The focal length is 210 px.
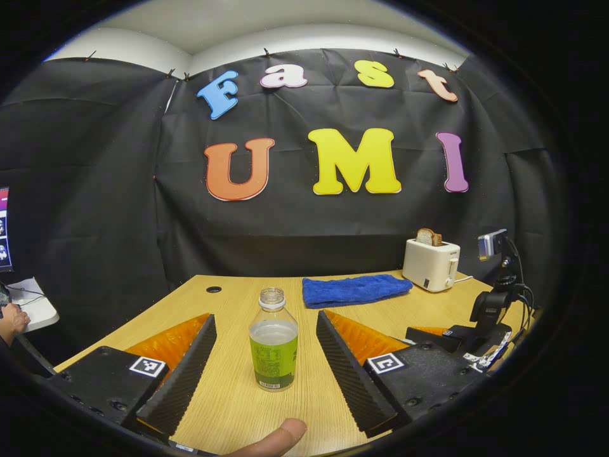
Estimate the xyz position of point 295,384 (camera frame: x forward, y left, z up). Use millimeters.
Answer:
(199, -3, -239)

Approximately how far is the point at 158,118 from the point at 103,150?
0.318 metres

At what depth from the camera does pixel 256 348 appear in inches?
6.59

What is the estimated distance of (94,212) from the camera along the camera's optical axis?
381mm

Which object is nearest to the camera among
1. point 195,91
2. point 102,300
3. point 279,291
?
point 279,291

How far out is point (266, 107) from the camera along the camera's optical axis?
2.054 feet

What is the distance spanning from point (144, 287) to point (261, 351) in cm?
65.7

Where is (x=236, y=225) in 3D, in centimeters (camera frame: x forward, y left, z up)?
(63.9, 22.1, 1.1)

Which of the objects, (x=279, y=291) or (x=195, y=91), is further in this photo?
(x=195, y=91)

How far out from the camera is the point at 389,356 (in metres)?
0.073

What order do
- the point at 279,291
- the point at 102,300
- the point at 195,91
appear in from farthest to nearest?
the point at 195,91, the point at 102,300, the point at 279,291

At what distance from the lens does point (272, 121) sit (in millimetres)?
630

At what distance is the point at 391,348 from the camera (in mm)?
87

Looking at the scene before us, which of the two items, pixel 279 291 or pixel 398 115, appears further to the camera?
pixel 398 115

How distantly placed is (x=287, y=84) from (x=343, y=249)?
736 mm

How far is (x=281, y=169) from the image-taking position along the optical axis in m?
0.634

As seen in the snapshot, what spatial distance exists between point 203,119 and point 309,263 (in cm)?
74.3

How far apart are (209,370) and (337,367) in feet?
0.808

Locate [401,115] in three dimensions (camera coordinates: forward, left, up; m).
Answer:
(0.636, -0.424, 0.504)

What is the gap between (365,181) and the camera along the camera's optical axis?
0.643 meters

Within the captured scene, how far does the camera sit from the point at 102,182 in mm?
398

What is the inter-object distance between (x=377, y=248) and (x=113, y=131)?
3.515ft

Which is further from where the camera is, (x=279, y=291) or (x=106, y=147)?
(x=106, y=147)
